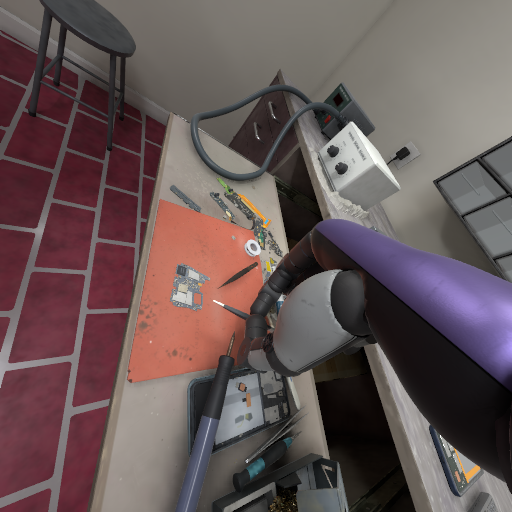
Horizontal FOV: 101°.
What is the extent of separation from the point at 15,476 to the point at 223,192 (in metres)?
0.904

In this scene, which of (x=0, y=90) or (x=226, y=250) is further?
(x=0, y=90)

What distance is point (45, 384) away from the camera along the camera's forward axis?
636mm

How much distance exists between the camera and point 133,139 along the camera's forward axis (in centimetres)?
126.6

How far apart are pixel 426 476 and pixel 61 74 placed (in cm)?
201.8

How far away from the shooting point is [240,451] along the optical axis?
0.259m

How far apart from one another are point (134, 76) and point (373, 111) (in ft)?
4.552

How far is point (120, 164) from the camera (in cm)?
113.4

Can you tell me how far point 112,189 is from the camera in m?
1.043

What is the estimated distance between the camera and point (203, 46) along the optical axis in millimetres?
1173

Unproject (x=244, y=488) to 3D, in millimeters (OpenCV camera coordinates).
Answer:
(-13, 267, 239)

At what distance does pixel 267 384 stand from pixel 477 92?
1.135 meters

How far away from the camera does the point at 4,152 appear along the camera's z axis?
82.9 centimetres

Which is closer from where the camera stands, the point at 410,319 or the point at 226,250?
the point at 410,319

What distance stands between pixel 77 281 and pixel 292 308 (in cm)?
96.6

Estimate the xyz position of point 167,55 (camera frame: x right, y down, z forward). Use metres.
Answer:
(-0.507, -1.149, 1.192)

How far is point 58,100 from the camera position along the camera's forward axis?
1.070 metres

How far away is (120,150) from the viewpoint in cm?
117.3

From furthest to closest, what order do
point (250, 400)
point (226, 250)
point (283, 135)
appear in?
point (283, 135) → point (226, 250) → point (250, 400)

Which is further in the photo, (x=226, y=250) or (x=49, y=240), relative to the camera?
(x=49, y=240)

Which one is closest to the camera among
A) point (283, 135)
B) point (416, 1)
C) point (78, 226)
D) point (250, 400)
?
point (250, 400)

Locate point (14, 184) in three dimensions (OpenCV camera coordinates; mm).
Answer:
(-934, -277, 804)

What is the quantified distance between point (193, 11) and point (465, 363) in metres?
1.663
